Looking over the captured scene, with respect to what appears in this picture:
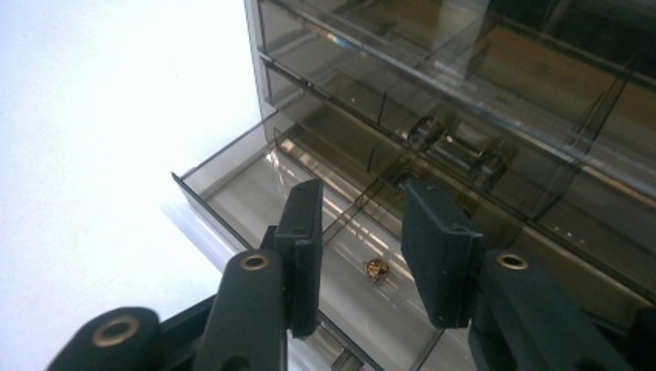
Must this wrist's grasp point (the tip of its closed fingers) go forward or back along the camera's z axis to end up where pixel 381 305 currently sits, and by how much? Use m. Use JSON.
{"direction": "forward", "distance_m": 0.057}

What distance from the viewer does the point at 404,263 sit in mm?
182

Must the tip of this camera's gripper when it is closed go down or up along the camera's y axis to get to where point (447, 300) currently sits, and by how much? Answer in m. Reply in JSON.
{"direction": "down", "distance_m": 0.019}

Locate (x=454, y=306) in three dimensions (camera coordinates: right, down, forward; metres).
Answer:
(0.027, 0.026, 0.073)

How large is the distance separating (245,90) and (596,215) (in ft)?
0.767

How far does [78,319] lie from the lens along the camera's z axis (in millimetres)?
160

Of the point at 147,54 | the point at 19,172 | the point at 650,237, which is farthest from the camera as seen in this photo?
the point at 147,54

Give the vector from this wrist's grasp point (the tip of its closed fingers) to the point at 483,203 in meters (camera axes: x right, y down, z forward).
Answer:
(0.052, 0.000, 0.018)

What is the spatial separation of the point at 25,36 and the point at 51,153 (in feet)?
0.516

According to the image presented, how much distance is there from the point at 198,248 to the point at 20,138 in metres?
0.156

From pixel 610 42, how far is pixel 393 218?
0.465ft

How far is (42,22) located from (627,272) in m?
0.446

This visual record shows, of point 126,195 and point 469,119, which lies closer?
point 469,119

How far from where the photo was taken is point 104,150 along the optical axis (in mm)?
221

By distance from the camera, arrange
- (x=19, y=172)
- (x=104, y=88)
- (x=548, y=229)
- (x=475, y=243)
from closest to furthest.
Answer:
(x=475, y=243) → (x=548, y=229) → (x=19, y=172) → (x=104, y=88)

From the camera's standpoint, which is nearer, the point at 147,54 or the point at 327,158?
the point at 327,158

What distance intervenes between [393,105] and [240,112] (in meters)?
0.149

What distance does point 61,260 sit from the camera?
17.6 cm

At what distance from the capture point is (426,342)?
0.525 feet

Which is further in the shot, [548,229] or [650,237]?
[548,229]

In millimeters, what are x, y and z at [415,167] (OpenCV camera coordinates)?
(38, -8, 146)

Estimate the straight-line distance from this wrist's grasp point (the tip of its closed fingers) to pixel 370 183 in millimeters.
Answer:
81

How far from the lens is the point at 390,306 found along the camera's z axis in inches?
6.66

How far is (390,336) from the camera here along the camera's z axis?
162 millimetres

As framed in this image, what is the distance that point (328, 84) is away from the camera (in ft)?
0.501

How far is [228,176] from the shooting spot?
0.205m

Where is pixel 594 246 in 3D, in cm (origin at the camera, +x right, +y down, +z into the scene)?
(8.8, 2.0, 10.9)
